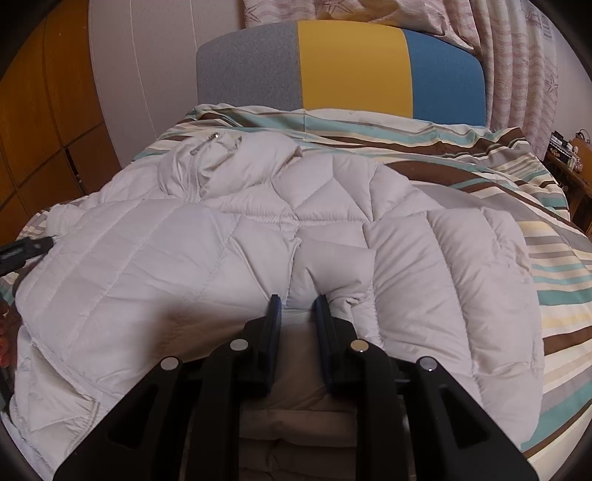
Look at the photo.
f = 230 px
camera depth of pixel (146, 300) - 10.0 cm
the white quilted jacket located at (207, 259) distance from viewpoint - 12.4 cm
pixel (193, 284) z-depth - 11.2 cm
